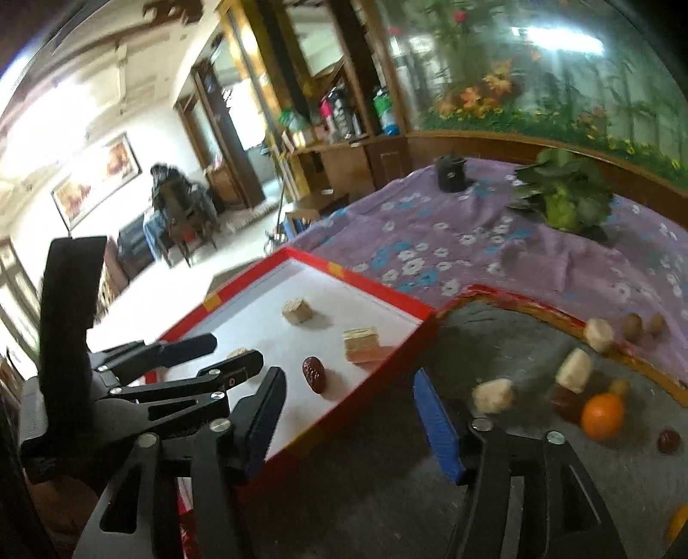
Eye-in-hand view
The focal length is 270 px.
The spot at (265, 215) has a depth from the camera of 3108 mm.
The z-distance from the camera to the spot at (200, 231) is 3084 mm.
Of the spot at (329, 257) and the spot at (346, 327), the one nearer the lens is the spot at (346, 327).
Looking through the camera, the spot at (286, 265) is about 380 mm away.
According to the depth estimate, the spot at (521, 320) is 194 mm from the camera.
